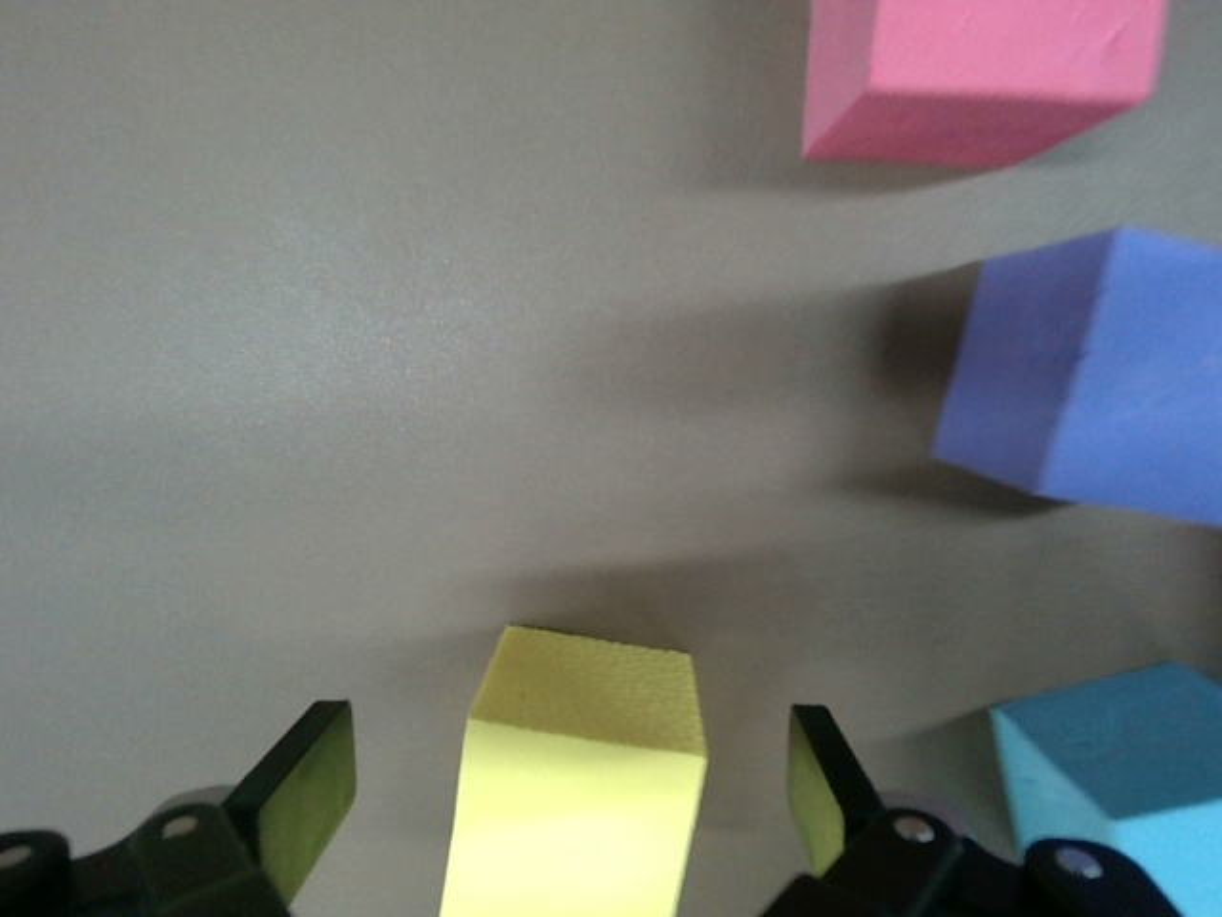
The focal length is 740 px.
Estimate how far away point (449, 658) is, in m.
0.240
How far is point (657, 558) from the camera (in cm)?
23.3
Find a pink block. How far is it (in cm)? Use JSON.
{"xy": [969, 85], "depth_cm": 15.3}
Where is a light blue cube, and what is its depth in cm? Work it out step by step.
Position in the image: (1083, 400)
Edges: (1074, 502), (1119, 230)
Apparent size = √((1119 − 1074)² + (502 − 230)²) = 276 px
Physical size ≈ 5.9 cm
Depth = focal length × physical size / apparent size = 740 × 5.9 / 276 = 15.8 cm
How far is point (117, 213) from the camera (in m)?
0.217
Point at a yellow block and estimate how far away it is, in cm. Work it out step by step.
Position in the image: (583, 746)
Edges: (462, 769), (697, 801)
Apparent size = √((697 − 462)² + (801 − 769)²) = 237 px
Physical size ≈ 5.7 cm
Depth = focal length × physical size / apparent size = 740 × 5.7 / 237 = 17.8 cm
